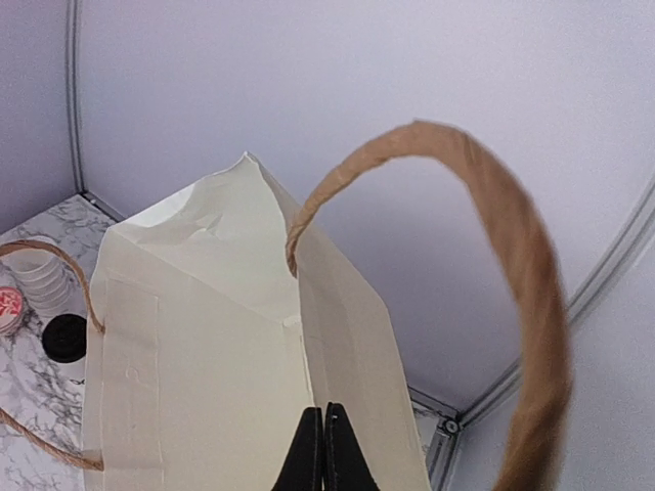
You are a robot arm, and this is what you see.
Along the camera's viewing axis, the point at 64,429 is 16.1 inches out.
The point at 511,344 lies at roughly 20.3 inches from the camera.
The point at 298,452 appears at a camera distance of 2.7 inches.
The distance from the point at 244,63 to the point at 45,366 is 25.0 inches.
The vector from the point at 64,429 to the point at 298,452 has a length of 23.0 inches.
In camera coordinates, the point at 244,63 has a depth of 20.1 inches.
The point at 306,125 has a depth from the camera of 20.2 inches.
